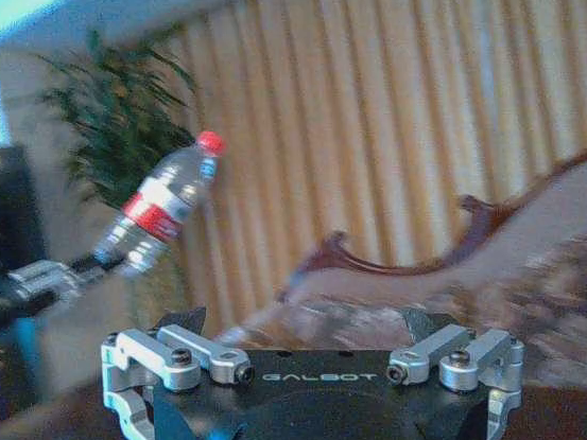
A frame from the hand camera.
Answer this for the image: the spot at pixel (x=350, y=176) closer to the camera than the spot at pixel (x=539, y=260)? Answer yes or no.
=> no
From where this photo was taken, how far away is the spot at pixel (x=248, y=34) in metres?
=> 2.54 m
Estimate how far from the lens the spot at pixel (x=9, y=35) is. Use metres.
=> 2.29 m
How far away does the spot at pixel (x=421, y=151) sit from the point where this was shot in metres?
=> 2.18 m
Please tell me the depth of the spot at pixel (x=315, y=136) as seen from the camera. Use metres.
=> 2.43 m
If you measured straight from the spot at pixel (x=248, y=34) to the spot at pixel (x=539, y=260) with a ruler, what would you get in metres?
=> 2.03 m
